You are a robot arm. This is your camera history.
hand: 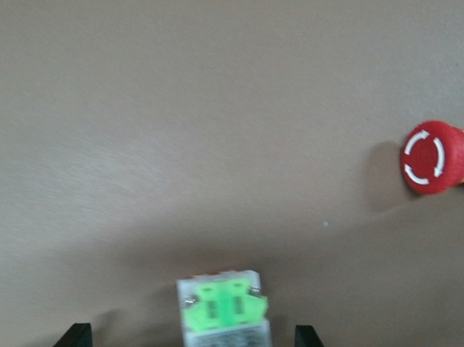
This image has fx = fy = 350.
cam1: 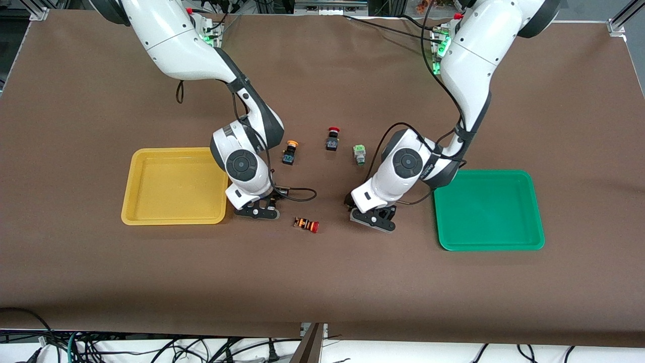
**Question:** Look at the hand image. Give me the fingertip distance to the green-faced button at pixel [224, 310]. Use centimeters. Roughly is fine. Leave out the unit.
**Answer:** 2

